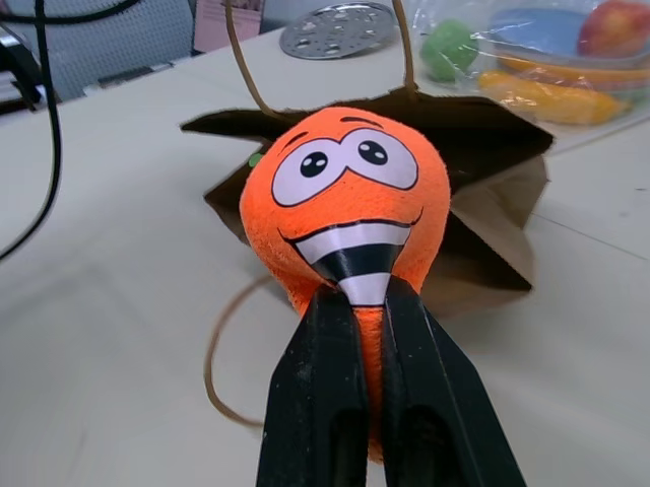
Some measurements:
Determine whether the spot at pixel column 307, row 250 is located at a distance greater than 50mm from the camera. yep
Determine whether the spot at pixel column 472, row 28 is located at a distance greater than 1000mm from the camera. nope
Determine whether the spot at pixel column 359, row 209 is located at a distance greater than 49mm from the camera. yep
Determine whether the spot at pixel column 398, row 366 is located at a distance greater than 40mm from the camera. yep
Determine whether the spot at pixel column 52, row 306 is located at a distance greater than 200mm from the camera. yep
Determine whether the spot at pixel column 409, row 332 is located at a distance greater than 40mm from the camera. yep
